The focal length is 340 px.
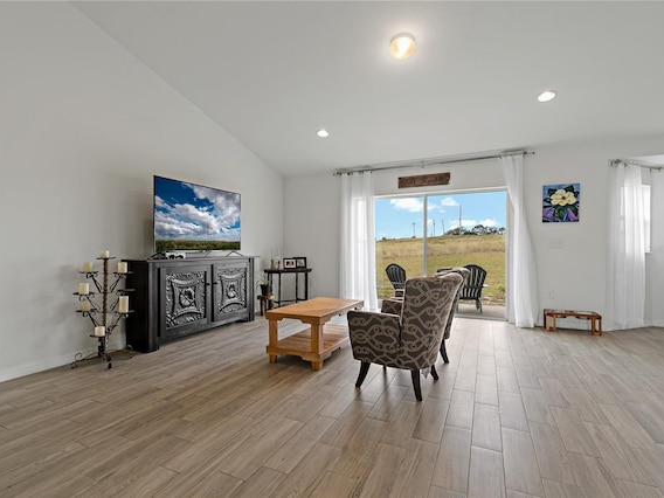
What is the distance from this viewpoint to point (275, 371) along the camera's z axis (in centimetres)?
300

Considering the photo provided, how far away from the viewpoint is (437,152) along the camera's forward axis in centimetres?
514

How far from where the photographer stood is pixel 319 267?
6265 mm

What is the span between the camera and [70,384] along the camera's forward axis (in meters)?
2.63

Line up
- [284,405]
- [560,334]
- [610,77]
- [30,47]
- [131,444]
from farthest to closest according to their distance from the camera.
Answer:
[560,334] > [610,77] > [30,47] > [284,405] > [131,444]

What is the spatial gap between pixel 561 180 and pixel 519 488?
4498 millimetres

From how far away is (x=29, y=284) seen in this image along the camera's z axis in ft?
9.28

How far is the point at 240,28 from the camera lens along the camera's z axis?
3176 mm

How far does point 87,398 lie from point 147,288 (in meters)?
1.24

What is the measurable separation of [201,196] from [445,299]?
3.22 m

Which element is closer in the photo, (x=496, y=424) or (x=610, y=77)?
(x=496, y=424)

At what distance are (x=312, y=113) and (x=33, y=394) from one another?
404cm

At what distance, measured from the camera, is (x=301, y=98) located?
4.14 m

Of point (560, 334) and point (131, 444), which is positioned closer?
point (131, 444)

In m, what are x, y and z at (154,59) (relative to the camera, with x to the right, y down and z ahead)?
(-2.02, -2.16, 3.72)

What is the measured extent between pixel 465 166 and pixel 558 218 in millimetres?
1445

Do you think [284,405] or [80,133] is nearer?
[284,405]

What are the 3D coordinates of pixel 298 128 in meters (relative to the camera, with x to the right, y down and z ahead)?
(-0.49, -1.73, 4.79)

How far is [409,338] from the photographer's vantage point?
2.48 metres

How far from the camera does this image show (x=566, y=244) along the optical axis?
15.8ft

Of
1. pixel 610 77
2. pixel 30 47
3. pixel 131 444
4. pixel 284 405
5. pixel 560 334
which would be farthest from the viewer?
pixel 560 334

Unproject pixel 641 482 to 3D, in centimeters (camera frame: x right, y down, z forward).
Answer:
(142, 108, 162)

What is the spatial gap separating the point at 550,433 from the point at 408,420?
805 mm
